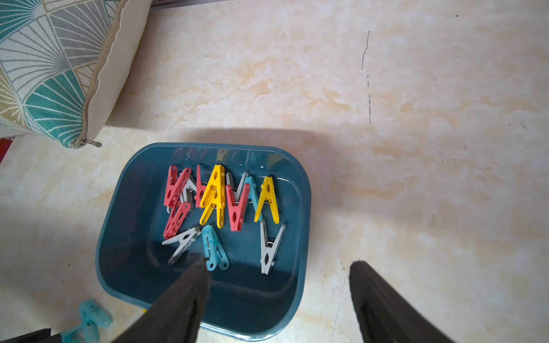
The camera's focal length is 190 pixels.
fingertips → the yellow clothespin @ x=212, y=200: 18.0 centimeters
the blue clothespin @ x=214, y=253 left-right offset: left 7.6 centimeters
the blue clothespin @ x=214, y=253 camera range: 23.7 centimeters
jaw tip to the red clothespin @ x=237, y=211 distance: 14.7 centimeters
